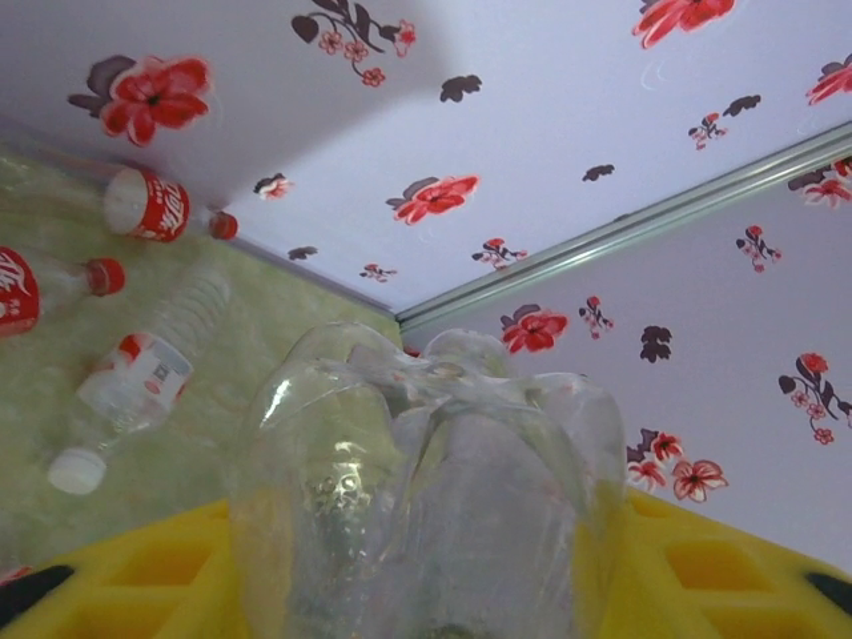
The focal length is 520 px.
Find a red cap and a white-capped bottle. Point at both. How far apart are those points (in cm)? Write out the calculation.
Red cap: at (104, 269), depth ≈ 42.5 cm
White-capped bottle: at (128, 396), depth ≈ 39.5 cm
Gap across the image ≈ 10.6 cm
Depth gap = 42.5 − 39.5 = 3.0 cm
Total distance = √(gap across the image² + depth gap²) = √(10.6² + 3.0²) = 11.0 cm
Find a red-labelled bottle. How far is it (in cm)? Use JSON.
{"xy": [40, 285], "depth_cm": 35.9}
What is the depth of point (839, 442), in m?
0.652
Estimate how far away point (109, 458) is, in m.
0.419
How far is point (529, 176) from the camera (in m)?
0.668
